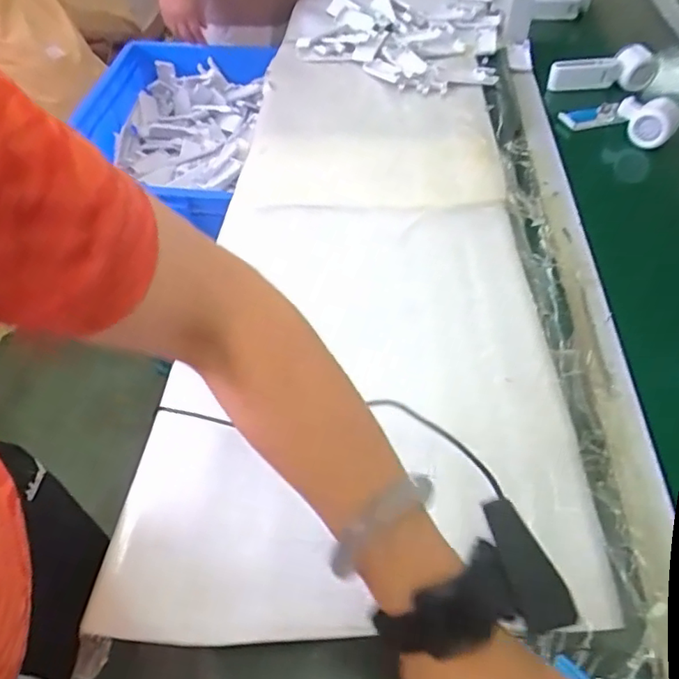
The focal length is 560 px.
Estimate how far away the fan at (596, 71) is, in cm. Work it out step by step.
Endpoints: (550, 66), (658, 67)
Physical size ≈ 20.1 cm
Size in pixels = √((658 - 550)² + (67 - 66)²) = 108 px
Distance from the camera = focal length × physical size / size in pixels = 560 × 20.1 / 108 = 104.2 cm
